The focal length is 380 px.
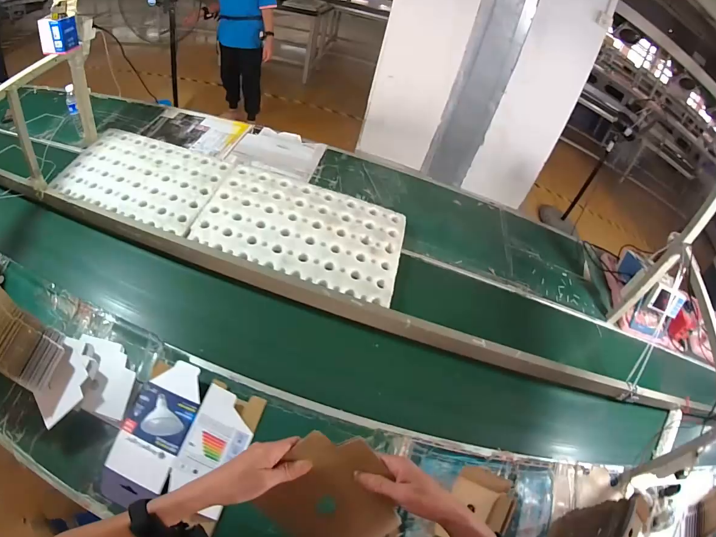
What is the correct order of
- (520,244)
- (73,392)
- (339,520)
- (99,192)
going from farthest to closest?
(520,244), (99,192), (73,392), (339,520)

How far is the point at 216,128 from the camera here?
1.262 m

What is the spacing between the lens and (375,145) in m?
2.371

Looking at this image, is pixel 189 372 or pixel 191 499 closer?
pixel 191 499

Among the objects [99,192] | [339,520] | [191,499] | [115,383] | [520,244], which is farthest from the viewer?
[520,244]

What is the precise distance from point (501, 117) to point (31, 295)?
237.7 cm

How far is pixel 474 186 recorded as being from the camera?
8.141 ft

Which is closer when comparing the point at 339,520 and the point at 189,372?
the point at 339,520

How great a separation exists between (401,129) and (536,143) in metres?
0.882

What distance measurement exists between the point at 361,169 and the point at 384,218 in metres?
0.258

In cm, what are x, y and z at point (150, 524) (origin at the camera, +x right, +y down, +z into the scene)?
(-18.7, 25.7, 26.2)

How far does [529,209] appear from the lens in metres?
2.613

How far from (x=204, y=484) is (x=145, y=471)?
1.170ft

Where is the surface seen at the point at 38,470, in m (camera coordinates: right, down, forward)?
(-0.596, 0.420, 0.451)

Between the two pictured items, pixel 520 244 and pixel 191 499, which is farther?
pixel 520 244

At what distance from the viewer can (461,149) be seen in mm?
2290

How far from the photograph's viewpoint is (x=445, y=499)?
347 millimetres

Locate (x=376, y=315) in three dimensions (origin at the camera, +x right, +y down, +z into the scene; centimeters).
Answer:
(4.2, 10.4, 83.1)

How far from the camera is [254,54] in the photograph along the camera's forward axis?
2041 millimetres

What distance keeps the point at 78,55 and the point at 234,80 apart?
5.131 ft

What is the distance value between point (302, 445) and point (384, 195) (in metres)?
0.973

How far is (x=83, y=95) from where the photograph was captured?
0.856m

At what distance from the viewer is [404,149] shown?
7.798 ft
